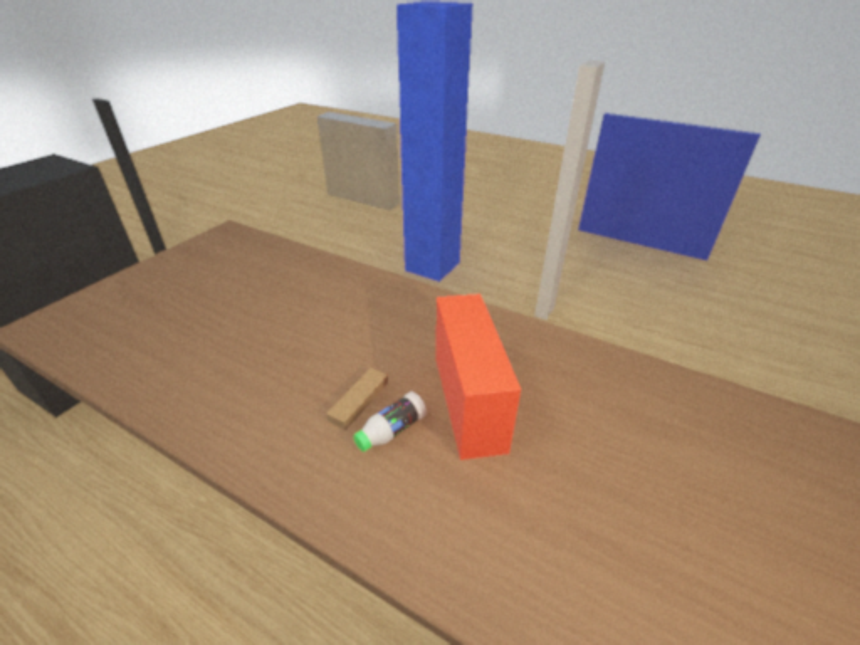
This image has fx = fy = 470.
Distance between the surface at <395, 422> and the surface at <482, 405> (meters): 0.155
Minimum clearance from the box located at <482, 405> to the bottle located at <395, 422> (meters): 0.041
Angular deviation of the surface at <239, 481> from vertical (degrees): 90
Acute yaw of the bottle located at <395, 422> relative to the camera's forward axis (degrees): 47
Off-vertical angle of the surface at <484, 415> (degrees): 0
